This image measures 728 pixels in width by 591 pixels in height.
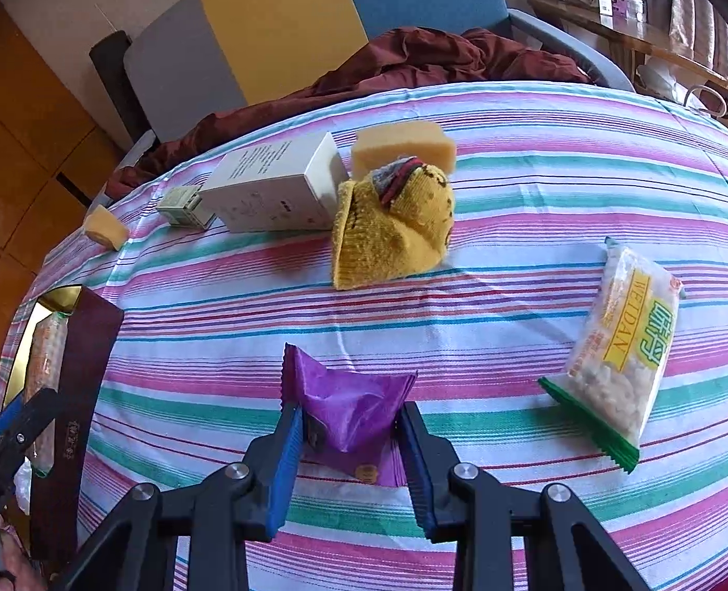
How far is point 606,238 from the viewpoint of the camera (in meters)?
0.146

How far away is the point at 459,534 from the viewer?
60 millimetres

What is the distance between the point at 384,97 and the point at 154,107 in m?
0.934

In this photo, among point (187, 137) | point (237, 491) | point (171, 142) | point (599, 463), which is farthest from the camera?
point (171, 142)

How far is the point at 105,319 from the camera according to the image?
21.9cm

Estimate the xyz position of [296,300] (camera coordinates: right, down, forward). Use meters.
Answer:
(-0.041, 0.003, 0.192)

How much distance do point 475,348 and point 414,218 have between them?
70 millimetres

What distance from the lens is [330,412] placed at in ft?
0.361

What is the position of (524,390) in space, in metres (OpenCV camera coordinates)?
(0.074, 0.042, 0.129)

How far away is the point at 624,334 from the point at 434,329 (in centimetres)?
9.6

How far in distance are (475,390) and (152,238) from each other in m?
0.350

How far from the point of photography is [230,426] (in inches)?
6.21

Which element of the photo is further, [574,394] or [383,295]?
[383,295]

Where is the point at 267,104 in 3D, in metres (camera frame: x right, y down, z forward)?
(-0.125, -0.261, 0.362)

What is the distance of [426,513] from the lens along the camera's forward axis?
0.065m

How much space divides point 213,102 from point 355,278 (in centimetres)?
94.8

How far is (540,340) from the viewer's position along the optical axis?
0.139m

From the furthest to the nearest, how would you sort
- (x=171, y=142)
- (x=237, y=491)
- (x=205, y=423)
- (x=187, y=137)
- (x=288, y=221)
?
1. (x=171, y=142)
2. (x=187, y=137)
3. (x=288, y=221)
4. (x=205, y=423)
5. (x=237, y=491)

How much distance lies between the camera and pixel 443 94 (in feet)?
0.919

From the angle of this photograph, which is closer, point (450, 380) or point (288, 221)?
point (450, 380)

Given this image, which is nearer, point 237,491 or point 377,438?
point 237,491

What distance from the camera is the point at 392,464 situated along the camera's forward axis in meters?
0.116

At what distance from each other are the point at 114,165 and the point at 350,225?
1608 millimetres
